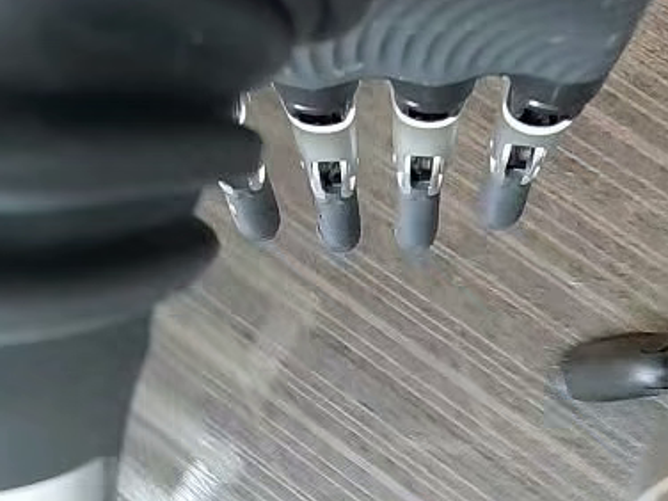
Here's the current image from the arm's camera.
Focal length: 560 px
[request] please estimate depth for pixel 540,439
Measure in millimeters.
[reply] 546 mm
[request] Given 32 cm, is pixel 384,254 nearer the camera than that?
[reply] no
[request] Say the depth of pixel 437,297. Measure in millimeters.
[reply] 567 mm
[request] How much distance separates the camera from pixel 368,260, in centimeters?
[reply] 58.5 cm
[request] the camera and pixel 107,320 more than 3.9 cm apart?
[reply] yes
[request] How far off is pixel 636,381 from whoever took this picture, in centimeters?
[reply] 48.5 cm
